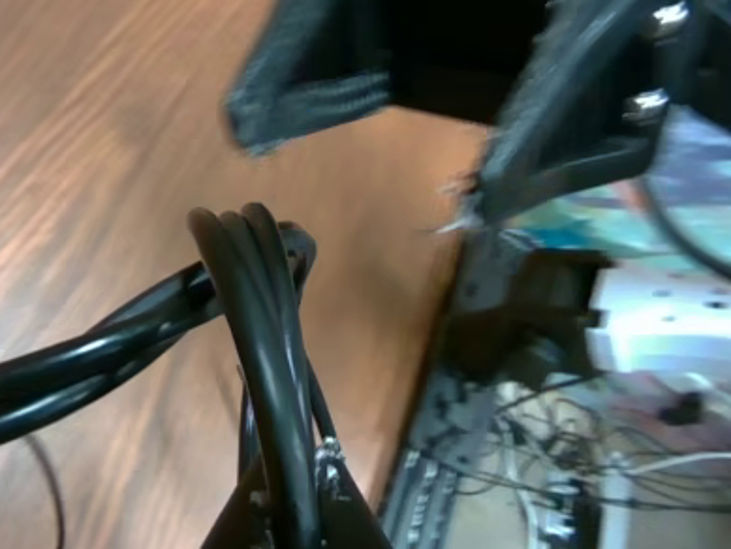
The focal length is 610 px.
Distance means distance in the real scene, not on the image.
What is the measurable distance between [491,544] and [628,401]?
533 mm

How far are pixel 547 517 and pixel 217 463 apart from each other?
143.9 centimetres

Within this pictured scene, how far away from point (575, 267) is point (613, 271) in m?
0.024

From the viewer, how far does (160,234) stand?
0.456m

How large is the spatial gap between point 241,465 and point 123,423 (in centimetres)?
9.0

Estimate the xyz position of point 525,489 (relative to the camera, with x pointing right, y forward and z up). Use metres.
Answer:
(0.413, 1.645, -0.563)

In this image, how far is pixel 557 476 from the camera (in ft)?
5.486

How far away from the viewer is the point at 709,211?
1.102 meters

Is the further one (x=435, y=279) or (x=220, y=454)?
(x=435, y=279)

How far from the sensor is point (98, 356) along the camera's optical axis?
0.270 feet

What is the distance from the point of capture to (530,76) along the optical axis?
12.4 cm

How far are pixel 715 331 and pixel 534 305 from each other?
10.7cm

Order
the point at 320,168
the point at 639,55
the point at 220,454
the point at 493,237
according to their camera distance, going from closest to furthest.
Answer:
1. the point at 639,55
2. the point at 220,454
3. the point at 320,168
4. the point at 493,237

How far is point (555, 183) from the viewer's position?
0.142 meters

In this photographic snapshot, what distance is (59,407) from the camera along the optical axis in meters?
0.082

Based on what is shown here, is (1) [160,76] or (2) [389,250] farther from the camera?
(2) [389,250]

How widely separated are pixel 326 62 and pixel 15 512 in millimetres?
343

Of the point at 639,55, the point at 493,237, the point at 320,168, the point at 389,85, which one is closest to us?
the point at 639,55

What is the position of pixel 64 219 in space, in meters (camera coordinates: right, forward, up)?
(-0.217, 0.421, 0.040)

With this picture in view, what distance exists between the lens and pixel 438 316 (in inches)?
22.48

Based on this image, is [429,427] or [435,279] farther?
[435,279]

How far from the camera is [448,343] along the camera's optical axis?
528mm

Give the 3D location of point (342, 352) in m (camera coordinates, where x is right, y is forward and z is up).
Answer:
(-0.020, 0.508, -0.064)
